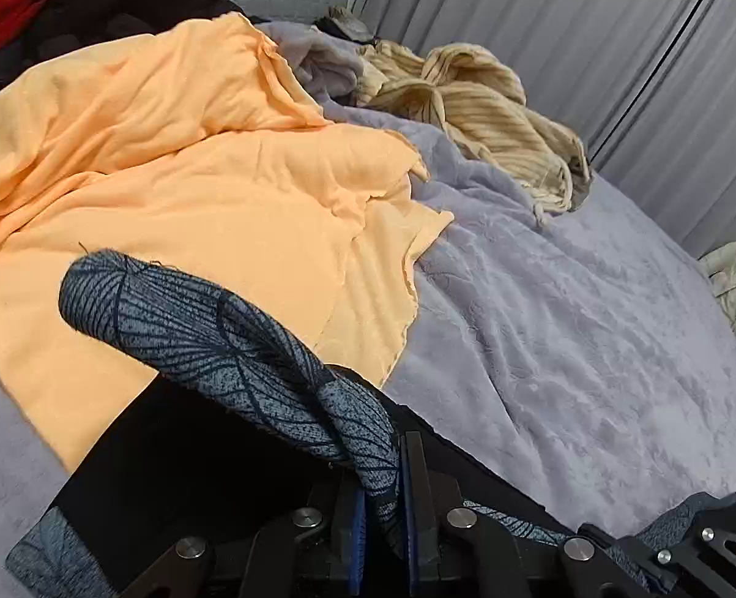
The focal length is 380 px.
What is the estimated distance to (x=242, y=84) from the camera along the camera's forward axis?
42.7 centimetres

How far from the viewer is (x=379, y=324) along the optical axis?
33.7 cm

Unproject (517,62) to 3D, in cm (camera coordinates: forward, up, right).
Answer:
(142.1, 114.3, 67.6)

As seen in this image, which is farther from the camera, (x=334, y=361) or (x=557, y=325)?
(x=557, y=325)

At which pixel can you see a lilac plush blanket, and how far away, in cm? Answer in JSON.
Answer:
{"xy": [566, 356], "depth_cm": 40.2}

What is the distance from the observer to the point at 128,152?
33.7 centimetres

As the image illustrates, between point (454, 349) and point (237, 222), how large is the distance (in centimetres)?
25.1

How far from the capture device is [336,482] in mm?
92

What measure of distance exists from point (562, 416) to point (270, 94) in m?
0.535

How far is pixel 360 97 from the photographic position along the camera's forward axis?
61.8 cm

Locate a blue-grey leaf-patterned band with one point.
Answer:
(211, 338)

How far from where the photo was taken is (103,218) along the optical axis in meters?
0.303

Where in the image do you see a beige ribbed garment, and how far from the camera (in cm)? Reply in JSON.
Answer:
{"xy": [492, 112], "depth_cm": 70.7}

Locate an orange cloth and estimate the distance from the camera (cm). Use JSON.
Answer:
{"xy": [168, 172], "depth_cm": 36.9}

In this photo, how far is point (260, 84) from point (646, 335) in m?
0.707

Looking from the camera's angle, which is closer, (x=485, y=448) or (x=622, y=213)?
(x=485, y=448)

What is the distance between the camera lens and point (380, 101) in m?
0.619

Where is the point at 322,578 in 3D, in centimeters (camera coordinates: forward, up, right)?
(6.0, -5.6, -1.0)

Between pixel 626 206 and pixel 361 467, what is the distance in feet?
4.498

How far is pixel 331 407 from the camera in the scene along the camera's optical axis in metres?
0.095

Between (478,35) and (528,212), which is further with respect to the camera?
(478,35)
